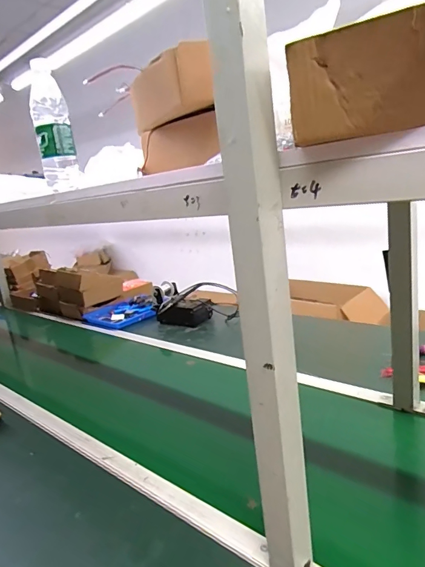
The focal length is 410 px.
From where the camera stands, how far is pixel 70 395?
2.01 m

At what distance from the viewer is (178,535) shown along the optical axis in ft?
1.87

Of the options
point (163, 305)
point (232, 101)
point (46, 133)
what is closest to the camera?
point (232, 101)

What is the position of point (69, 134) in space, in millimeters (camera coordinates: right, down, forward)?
(-250, -260, 713)

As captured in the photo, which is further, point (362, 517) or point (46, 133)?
point (362, 517)

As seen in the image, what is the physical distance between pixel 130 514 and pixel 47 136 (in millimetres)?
623

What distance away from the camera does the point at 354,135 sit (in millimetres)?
335

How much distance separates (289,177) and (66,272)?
1493 mm

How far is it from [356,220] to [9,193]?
1.89 metres

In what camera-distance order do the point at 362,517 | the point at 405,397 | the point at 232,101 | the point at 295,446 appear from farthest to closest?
1. the point at 362,517
2. the point at 405,397
3. the point at 295,446
4. the point at 232,101

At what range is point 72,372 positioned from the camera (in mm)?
1906

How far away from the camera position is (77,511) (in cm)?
65.3

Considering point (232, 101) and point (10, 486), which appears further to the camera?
point (10, 486)

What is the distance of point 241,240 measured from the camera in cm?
40.2

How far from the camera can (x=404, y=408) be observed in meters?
0.80

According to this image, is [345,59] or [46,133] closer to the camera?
[345,59]

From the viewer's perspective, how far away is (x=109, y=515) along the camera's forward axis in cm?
63.5

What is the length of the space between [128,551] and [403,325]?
0.59 m

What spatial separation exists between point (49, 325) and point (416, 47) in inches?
71.61

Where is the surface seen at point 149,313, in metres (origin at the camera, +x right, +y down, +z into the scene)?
(-0.250, 0.120, 1.627)

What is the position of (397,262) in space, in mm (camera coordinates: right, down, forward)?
(333, -38, 735)

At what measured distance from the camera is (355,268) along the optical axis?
2.41 metres

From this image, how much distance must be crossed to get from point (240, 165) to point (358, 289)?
2001 millimetres
